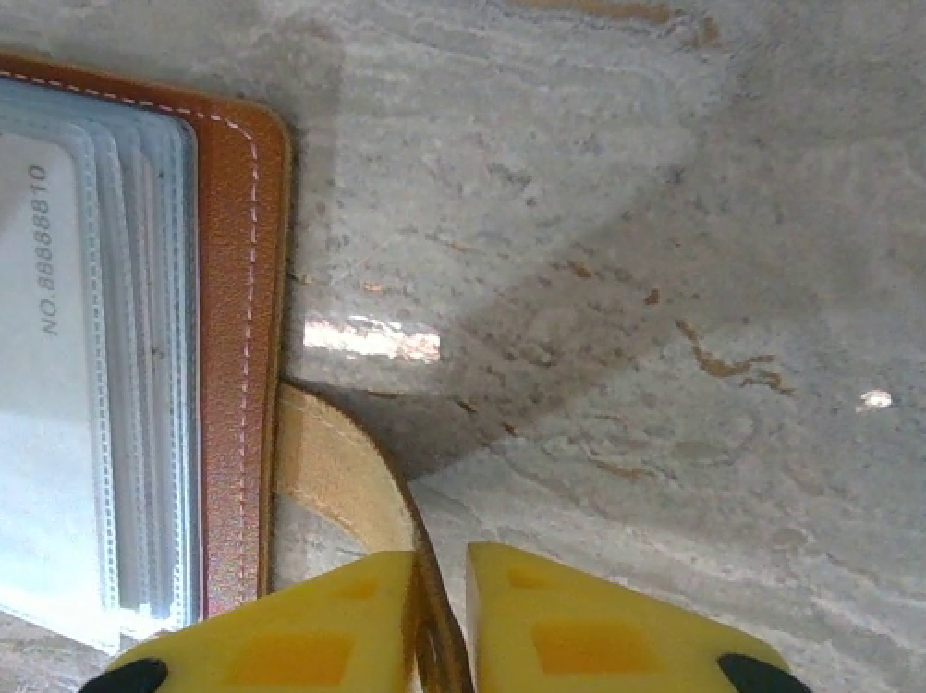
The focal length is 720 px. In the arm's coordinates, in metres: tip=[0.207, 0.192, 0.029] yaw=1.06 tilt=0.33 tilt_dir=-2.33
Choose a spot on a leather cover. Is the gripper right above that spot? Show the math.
Leather cover: pixel (244, 159)
Where the gripper would land: (443, 580)
Gap right in the picture ≈ -0.030 m
Gap up in the picture ≈ 0.051 m
Picture right, in the arm's axes = (cos(yaw), sin(yaw)) = (cos(1.06), sin(1.06)) = (0.489, 0.872)
Picture up, in the arm's axes = (-sin(yaw), cos(yaw)) = (-0.872, 0.489)
Move = gap right × picture right + gap up × picture up = -0.030 × (0.489, 0.872) + 0.051 × (-0.872, 0.489) = (-0.059, -0.001) m
Goal = tip + move = (0.207, 0.192) + (-0.059, -0.001) = (0.148, 0.191) m
Distance to move = √((-0.059)² + (-0.001)²) = 0.059 m
Lined up (within 0.02 m)? 0.059 ≥ 0.02, so no
